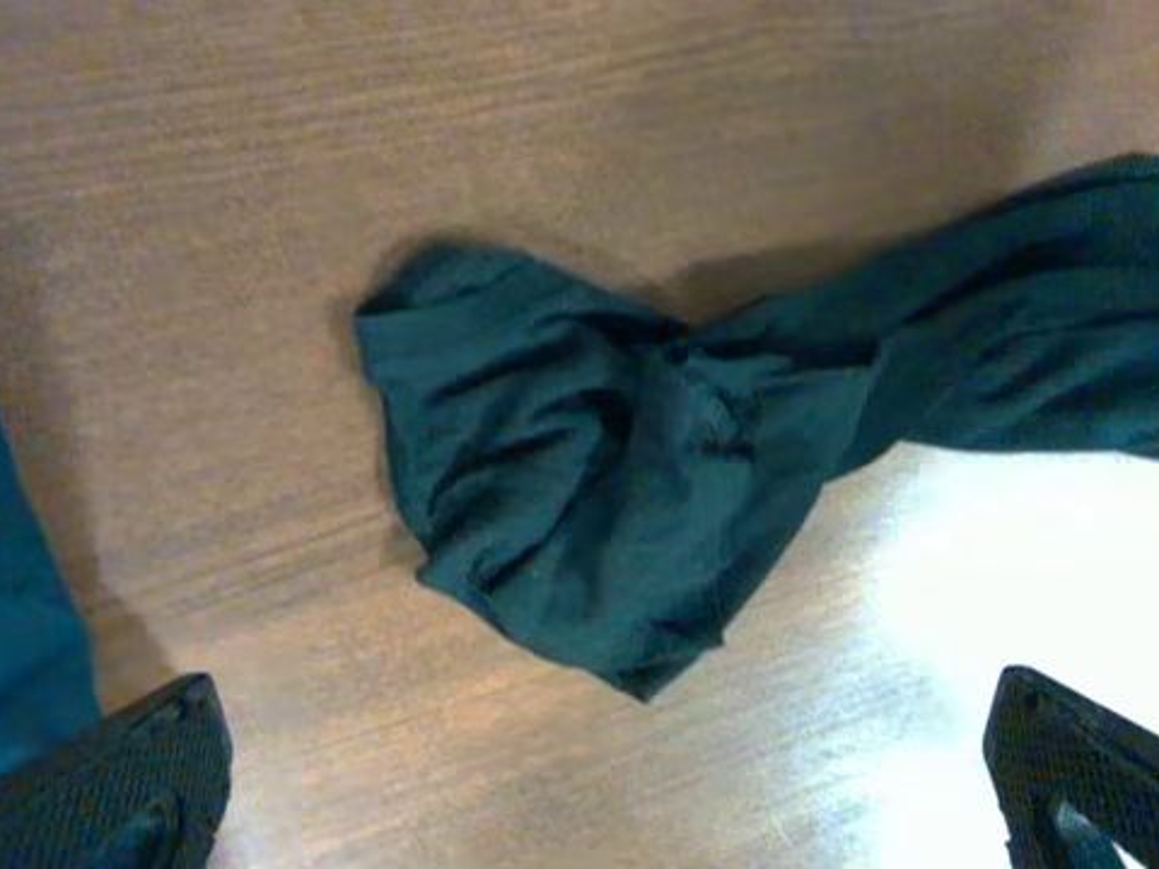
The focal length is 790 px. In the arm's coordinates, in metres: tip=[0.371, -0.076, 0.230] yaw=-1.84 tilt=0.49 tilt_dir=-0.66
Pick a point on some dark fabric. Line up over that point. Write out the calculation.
Dark fabric: pixel (1128, 317)
Going straight down, the gripper lands at: (499, 515)
Offset right in the picture ≈ 0.300 m
Offset up in the picture ≈ 0.092 m
Picture right, in the arm's axes = (cos(yaw), sin(yaw)) = (cos(-1.84), sin(-1.84)) = (-0.266, -0.964)
Picture up, in the arm's axes = (-sin(yaw), cos(yaw)) = (0.964, -0.266)
Move = offset right · picture right + offset up · picture up = 0.300 · (-0.266, -0.964) + 0.092 · (0.964, -0.266) = (0.009, -0.314) m
Target = tip + move = (0.371, -0.076) + (0.009, -0.314) = (0.380, -0.390) m
Distance to move = √(0.009² + (-0.314)²) = 0.314 m
Lined up to begin with (within 0.02 m)? 0.314 ≥ 0.02, so no
